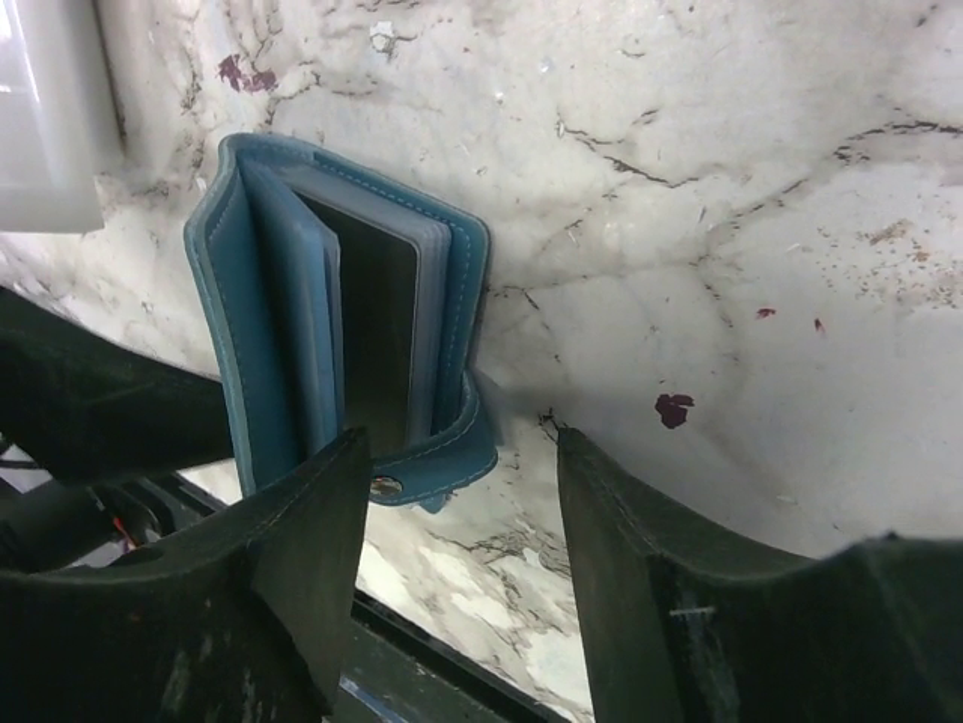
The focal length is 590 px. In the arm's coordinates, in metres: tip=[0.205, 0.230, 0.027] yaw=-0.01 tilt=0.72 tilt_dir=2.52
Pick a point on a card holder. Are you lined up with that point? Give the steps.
Card holder: at (259, 244)
Spot straight below the gripper: (463, 442)
Error right in the picture ≈ -0.037 m
Error up in the picture ≈ 0.051 m
Picture right, in the arm's axes = (cos(yaw), sin(yaw)) = (cos(-0.01), sin(-0.01)) = (1.000, -0.010)
Picture up, in the arm's axes = (-sin(yaw), cos(yaw)) = (0.010, 1.000)
Move = error right · picture right + error up · picture up = -0.037 · (1.000, -0.010) + 0.051 · (0.010, 1.000) = (-0.036, 0.051) m
Target = tip + move = (0.205, 0.230) + (-0.036, 0.051) = (0.169, 0.281) m
Length of the move = √((-0.036)² + 0.051²) = 0.062 m
Lined up (within 0.02 m)? 0.062 ≥ 0.02, so no
